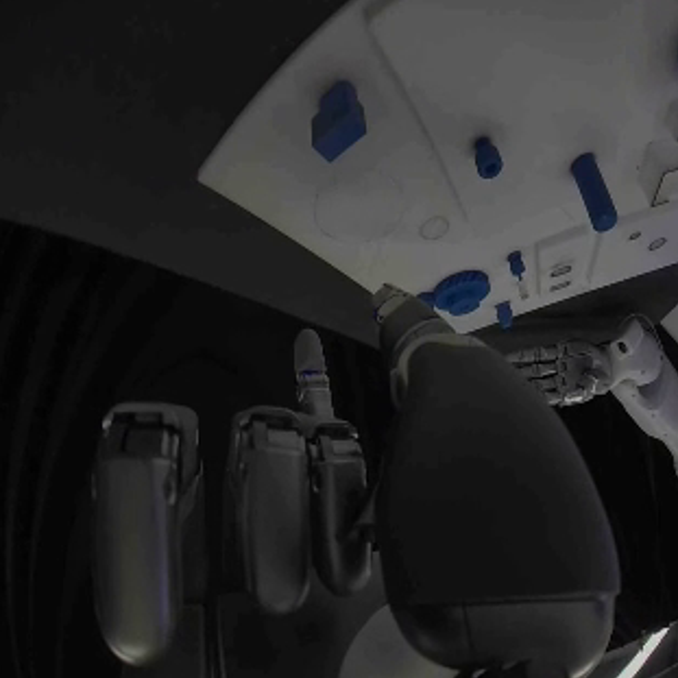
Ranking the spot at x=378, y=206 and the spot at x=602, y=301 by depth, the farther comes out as the spot at x=602, y=301.
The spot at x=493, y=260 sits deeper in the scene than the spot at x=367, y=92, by 13.3cm.
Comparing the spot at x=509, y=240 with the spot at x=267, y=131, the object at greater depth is the spot at x=509, y=240.
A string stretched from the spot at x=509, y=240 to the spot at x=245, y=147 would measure 21.7cm.
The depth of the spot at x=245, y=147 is 14.5cm.
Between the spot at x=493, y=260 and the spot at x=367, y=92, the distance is 19.3cm.
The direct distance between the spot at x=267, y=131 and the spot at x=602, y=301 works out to 50.1cm.
